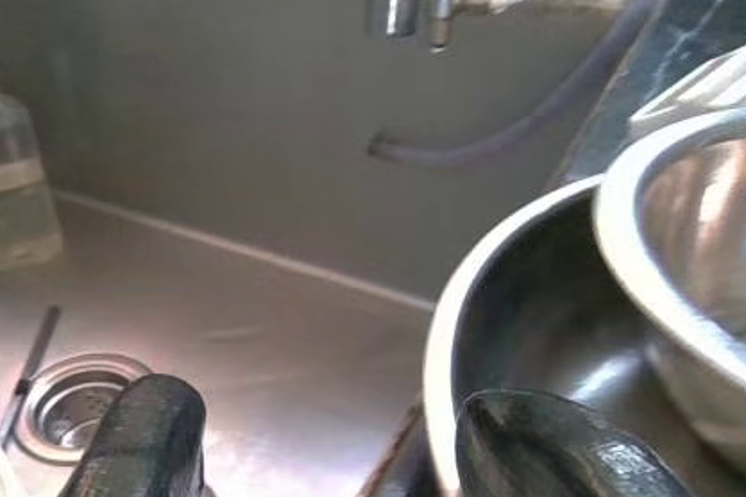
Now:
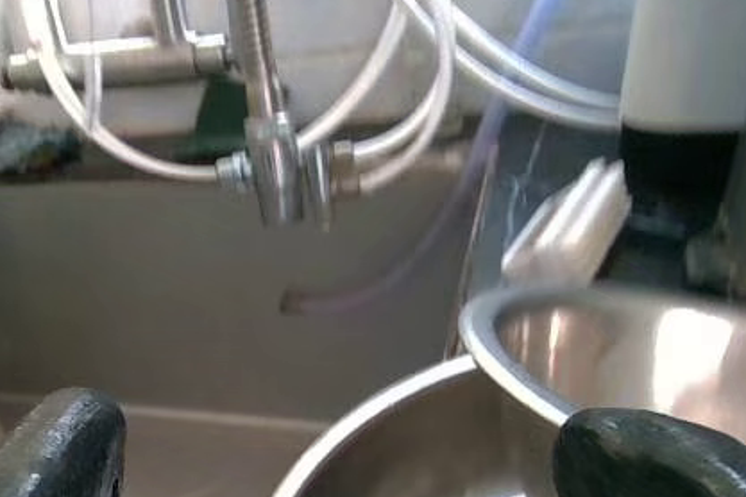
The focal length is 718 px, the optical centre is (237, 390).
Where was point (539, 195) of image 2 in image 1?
[704, 55]
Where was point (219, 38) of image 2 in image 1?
out of view
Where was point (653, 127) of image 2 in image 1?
out of view
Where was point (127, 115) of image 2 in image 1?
out of view
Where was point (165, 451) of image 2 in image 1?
[216, 283]
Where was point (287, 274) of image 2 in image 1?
[384, 111]
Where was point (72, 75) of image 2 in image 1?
out of view
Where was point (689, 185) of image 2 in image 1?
out of view
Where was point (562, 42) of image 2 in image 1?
out of view
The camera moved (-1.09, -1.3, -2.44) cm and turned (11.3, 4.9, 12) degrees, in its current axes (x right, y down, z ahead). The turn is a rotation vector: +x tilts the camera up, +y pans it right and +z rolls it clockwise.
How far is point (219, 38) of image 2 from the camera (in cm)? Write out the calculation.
Match in image 1: out of view, so can't triangulate
Depth ≈ 44.7 cm
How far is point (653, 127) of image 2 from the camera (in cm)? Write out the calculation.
Match in image 1: out of view, so can't triangulate
Depth ≈ 30.6 cm
